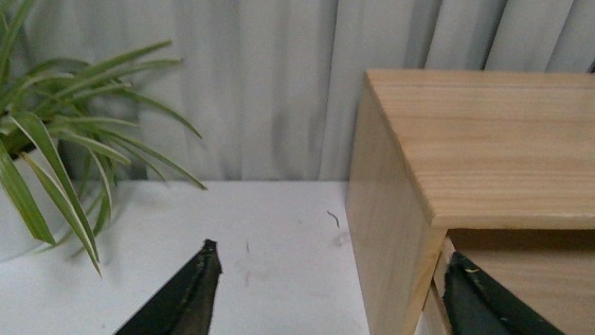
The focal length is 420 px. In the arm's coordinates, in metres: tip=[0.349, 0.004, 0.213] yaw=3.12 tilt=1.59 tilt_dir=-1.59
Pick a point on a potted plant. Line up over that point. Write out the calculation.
Potted plant: at (23, 153)
Spot straight below the gripper: below the image
Error right in the image: about -0.273 m
Error up in the image: about 0.304 m
Image right, in the arm's axes = (cos(yaw), sin(yaw)) = (cos(3.12), sin(3.12)) = (-1.000, 0.022)
Image up, in the arm's axes = (-sin(yaw), cos(yaw)) = (-0.022, -1.000)
Move = error right * image right + error up * image up = -0.273 * (-1.000, 0.022) + 0.304 * (-0.022, -1.000) = (0.266, -0.310) m
New position = tip + move = (0.349, 0.004) + (0.266, -0.310) = (0.615, -0.306) m
Distance to move = sqrt(0.266^2 + (-0.310)^2) = 0.408 m
Lined up before the move (within 0.02 m)? 0.408 >= 0.02, so no
